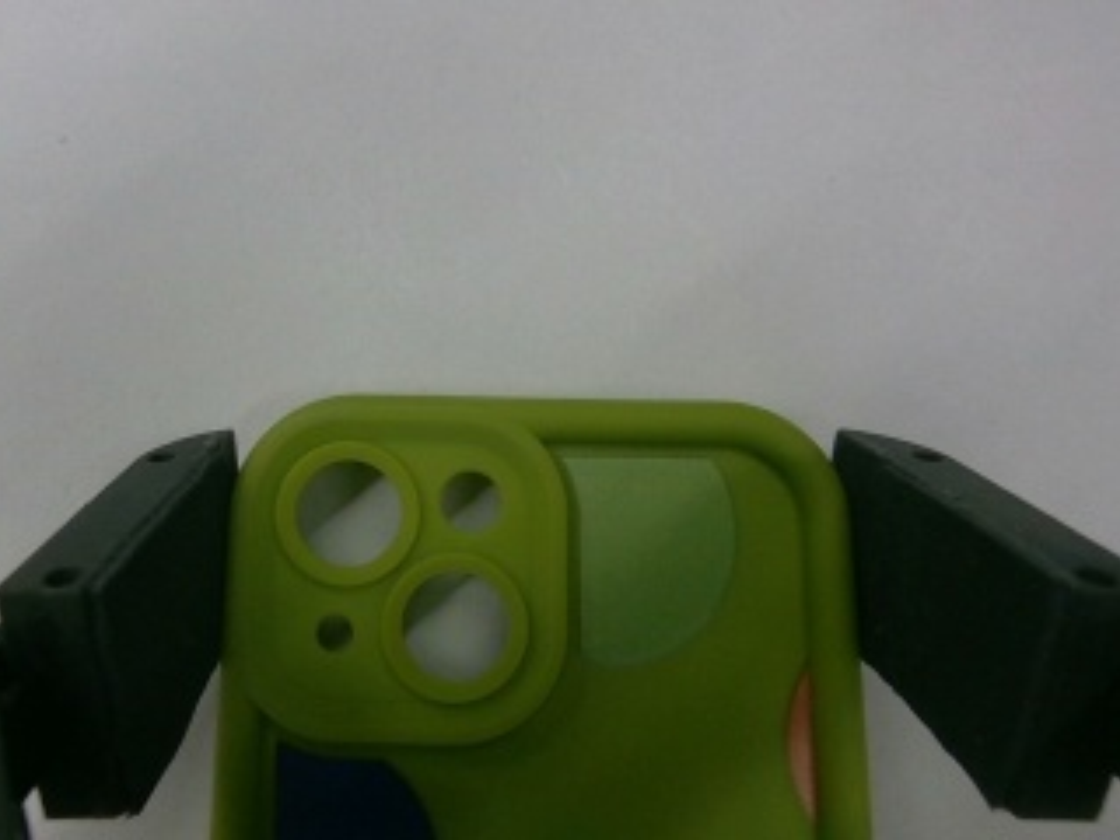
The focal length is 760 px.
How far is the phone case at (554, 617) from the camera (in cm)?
8.2
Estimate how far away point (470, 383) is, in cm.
11.1
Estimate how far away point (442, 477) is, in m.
0.08
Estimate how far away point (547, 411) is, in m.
0.08
